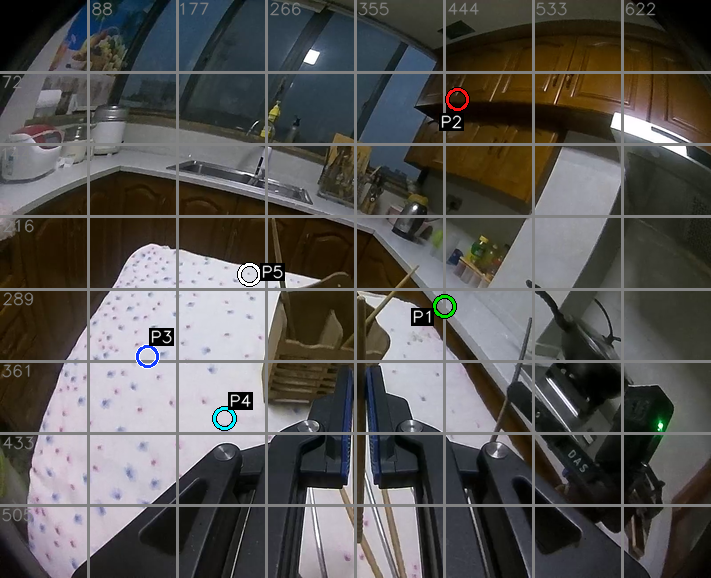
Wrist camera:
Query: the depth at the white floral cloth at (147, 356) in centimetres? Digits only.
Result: 30.8
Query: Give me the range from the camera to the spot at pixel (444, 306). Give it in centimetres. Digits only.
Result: 84.7
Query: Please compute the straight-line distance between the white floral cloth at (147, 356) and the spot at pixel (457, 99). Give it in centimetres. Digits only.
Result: 173.2
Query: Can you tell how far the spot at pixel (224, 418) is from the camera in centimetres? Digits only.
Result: 30.1
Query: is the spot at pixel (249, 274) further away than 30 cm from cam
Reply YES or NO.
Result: YES
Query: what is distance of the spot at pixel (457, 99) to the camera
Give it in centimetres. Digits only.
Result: 116.5
